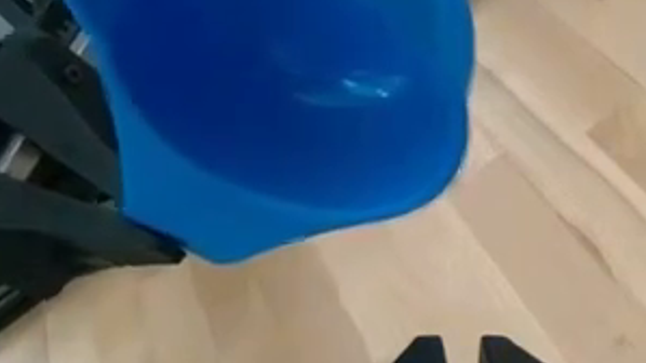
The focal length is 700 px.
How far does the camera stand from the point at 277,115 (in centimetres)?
14.0

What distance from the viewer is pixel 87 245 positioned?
20.7 cm

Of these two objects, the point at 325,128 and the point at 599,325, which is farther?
the point at 599,325

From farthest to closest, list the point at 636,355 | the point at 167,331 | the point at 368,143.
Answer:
the point at 167,331 > the point at 636,355 > the point at 368,143

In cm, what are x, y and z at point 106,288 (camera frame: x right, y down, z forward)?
(-17.0, 8.6, 57.3)

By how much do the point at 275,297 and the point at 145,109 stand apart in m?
0.350

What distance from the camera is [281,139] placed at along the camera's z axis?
0.142m

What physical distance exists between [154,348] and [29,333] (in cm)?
14.5

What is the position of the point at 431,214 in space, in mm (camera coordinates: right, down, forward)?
(70, 22, 446)

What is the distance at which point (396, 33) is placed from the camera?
11.6 cm

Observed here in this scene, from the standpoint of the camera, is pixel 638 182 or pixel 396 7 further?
pixel 638 182

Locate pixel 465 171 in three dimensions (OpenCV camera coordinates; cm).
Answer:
(9.4, -0.6, 45.3)

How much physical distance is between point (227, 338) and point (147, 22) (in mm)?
375

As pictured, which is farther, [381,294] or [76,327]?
[76,327]

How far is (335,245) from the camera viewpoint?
0.474 metres

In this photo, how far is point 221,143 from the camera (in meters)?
0.144

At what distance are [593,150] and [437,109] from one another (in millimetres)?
323

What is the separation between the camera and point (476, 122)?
0.473 m

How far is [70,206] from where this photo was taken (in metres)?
0.203

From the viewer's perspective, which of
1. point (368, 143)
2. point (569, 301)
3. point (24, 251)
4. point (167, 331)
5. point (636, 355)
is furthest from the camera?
point (167, 331)

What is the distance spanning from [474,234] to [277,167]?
0.969 ft

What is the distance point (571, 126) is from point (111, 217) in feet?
1.034

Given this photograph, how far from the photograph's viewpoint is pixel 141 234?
0.656ft
